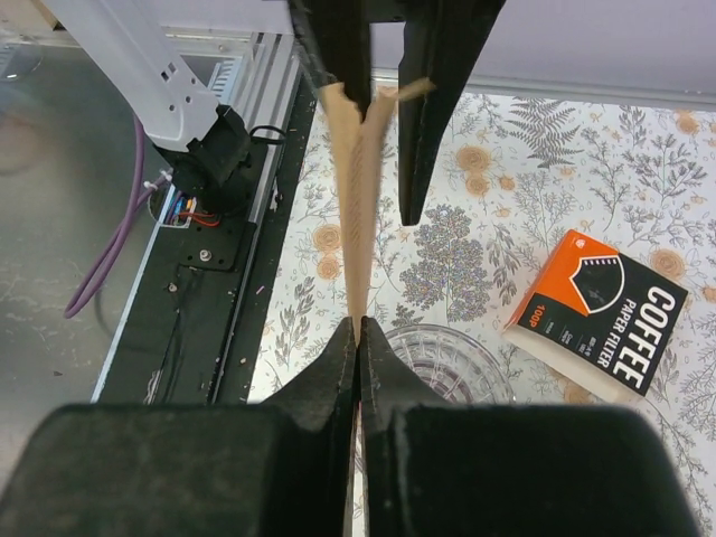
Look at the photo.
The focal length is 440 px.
- Out of point (x=284, y=29) and point (x=239, y=201), which is closer in?
= point (x=239, y=201)
- Compared with point (x=208, y=115), is point (x=501, y=275) closer to the camera?
= no
- How far into the scene is point (x=608, y=28), counting from the camera (inches)?
= 23.5
- Need depth of point (x=239, y=171) from the camera. In inches, please.
= 22.7
- Could you estimate how far point (x=243, y=244) is from the camera (inches)?
= 21.4
